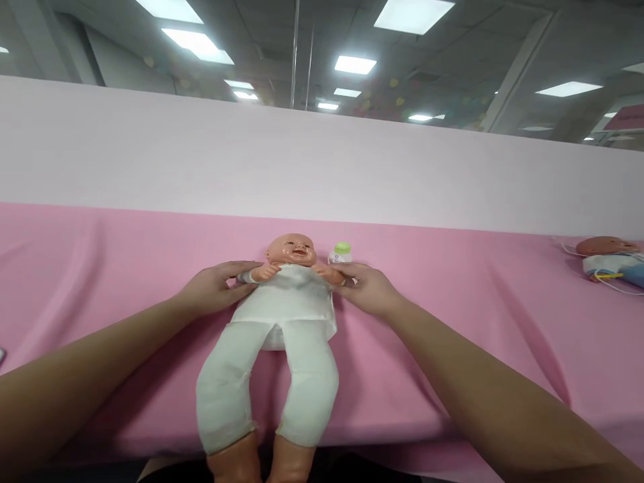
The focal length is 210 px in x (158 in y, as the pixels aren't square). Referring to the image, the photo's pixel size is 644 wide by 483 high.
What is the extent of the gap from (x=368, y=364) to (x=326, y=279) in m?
0.17

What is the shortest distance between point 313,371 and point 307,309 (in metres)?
0.11

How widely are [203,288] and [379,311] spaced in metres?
0.28

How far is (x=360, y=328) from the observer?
0.38m

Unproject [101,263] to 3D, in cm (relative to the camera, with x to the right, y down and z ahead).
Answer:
(-51.2, 6.7, 49.0)

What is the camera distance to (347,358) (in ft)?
1.05

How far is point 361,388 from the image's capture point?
0.28 meters

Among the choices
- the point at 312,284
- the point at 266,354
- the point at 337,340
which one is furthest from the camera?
the point at 312,284

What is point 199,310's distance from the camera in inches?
12.79

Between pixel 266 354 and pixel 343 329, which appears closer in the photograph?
pixel 266 354

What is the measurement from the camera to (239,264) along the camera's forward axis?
0.39 meters

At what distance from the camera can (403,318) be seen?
0.31 meters

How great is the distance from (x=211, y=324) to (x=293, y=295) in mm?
158

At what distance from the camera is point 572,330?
1.356 ft

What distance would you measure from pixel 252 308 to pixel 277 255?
0.16 meters

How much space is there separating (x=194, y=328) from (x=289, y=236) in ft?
0.93

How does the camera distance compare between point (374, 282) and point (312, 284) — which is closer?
point (374, 282)

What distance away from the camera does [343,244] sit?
1.718 feet

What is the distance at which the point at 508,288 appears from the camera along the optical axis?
56.0cm

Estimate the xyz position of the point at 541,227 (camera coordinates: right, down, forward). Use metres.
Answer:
(1.153, -0.098, 1.146)

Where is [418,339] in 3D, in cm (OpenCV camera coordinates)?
(13.2, 17.9, 29.4)

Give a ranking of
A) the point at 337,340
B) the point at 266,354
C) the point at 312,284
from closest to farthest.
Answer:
1. the point at 266,354
2. the point at 337,340
3. the point at 312,284
